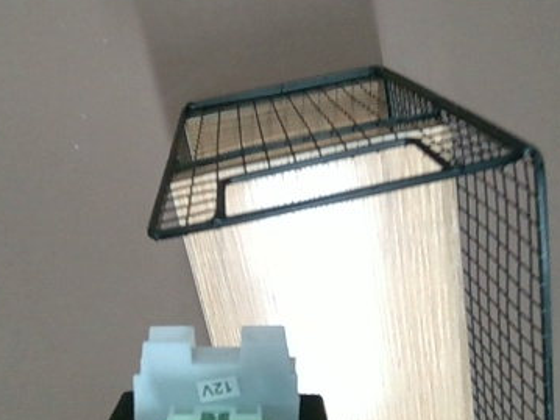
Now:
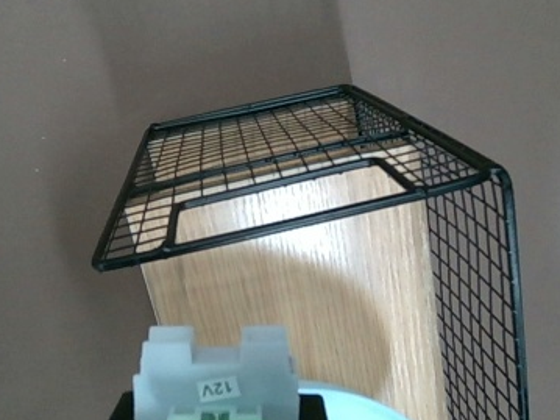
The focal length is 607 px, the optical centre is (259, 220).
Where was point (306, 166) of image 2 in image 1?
[344, 144]
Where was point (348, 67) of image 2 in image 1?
[379, 50]
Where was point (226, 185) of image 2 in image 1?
[268, 161]
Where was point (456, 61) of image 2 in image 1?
[485, 44]
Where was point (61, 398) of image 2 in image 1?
[97, 366]
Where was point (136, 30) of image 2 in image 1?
[174, 12]
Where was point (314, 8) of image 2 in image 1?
out of view
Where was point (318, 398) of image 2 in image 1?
on the gripper
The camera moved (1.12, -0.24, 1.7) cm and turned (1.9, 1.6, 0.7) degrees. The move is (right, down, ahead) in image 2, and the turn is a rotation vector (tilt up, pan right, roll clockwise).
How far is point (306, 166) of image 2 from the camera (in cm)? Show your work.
Same point in image 1: (344, 144)
Lens distortion: small
Corrected for the turn = (344, 144) rotated by (-1.9, -1.6, -0.7) degrees = (326, 164)
Shift in x = 326 − 306 = 20 px
Pixels from centre = 326 − 259 = 67 px
Depth = (focal length × move right − pixels from centre × move ahead) / shift = (607 × 1.12 − 67 × 1.7) / 20 = (679.84 − 113.9) / 20 = 565.94 / 20 = 28.3 cm
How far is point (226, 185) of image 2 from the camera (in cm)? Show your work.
Same point in image 1: (268, 161)
Lens distortion: small
Corrected for the turn = (268, 161) rotated by (-1.9, -1.6, -0.7) degrees = (250, 181)
Shift in x = 250 − 226 = 24 px
Pixels from centre = 250 − 259 = -9 px
Depth = (focal length × move right − pixels from centre × move ahead) / shift = (607 × 1.12 − (-9) × 1.7) / 24 = (679.84 − (-15.3)) / 24 = 695.14 / 24 = 29.0 cm
